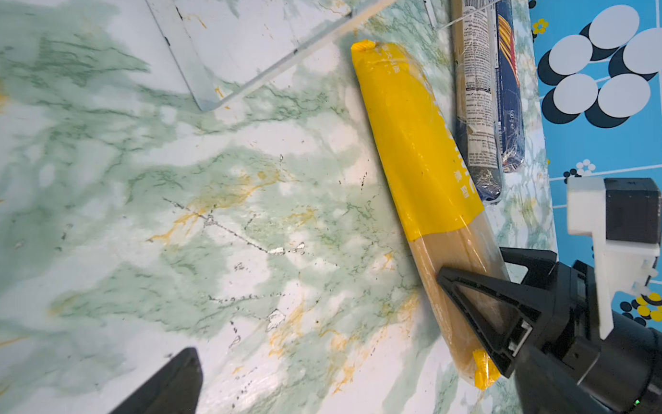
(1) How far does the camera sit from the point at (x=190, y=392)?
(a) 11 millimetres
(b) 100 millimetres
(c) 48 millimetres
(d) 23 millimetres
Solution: (b)
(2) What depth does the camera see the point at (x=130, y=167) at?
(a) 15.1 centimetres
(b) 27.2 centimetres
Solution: (a)
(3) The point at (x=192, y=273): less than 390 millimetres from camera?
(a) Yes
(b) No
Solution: (a)
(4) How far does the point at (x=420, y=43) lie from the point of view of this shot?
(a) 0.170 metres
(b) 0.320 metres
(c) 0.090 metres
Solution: (b)
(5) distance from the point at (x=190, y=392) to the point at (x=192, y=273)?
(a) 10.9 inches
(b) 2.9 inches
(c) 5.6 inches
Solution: (b)
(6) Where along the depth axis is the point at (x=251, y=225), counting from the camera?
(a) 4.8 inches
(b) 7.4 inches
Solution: (b)
